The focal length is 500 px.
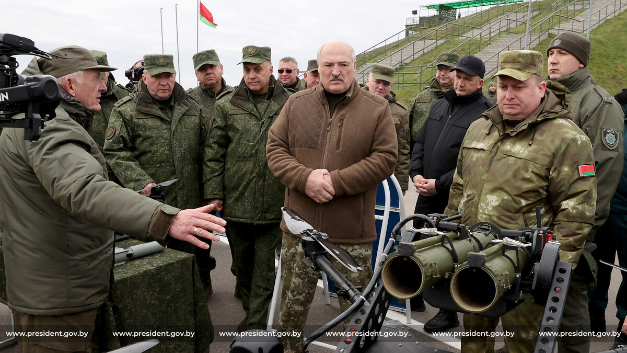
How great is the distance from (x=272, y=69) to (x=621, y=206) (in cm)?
317

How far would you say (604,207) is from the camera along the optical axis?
3.34 meters

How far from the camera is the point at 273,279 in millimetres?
4141

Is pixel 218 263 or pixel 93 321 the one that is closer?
pixel 93 321

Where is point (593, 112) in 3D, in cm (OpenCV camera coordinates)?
(201, -46, 357)

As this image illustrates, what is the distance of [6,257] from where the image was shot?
2.43 m

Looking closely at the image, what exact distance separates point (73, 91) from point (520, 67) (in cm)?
241

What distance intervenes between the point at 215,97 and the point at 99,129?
1.36 m

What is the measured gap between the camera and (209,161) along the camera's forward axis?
4.32 metres

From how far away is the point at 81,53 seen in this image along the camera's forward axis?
265 cm

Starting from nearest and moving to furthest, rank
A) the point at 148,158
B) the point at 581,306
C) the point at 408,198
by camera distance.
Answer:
1. the point at 581,306
2. the point at 148,158
3. the point at 408,198

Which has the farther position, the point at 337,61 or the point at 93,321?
the point at 337,61

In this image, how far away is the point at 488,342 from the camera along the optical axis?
3064 mm

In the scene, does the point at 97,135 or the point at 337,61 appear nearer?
the point at 337,61

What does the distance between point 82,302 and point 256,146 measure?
2087 millimetres

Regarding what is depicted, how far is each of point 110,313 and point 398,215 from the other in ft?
8.31

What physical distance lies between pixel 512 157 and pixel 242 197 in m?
2.27

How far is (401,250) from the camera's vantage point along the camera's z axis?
1590 mm

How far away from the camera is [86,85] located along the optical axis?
2623 mm

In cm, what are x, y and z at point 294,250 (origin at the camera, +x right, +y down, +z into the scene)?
(-13, 50, 337)

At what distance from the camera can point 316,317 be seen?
4586 millimetres

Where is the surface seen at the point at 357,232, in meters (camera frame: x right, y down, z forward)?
(0.29, 0.37, 3.29)

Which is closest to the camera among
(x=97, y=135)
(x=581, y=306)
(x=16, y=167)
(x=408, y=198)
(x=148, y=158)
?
(x=16, y=167)
